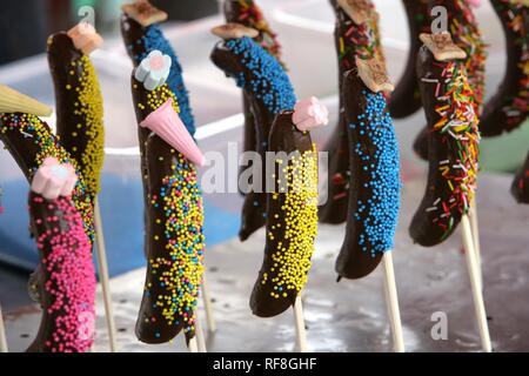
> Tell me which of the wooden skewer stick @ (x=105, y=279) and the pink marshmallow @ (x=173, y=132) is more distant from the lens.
the wooden skewer stick
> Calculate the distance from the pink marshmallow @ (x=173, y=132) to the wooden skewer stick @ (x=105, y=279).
around 28 cm
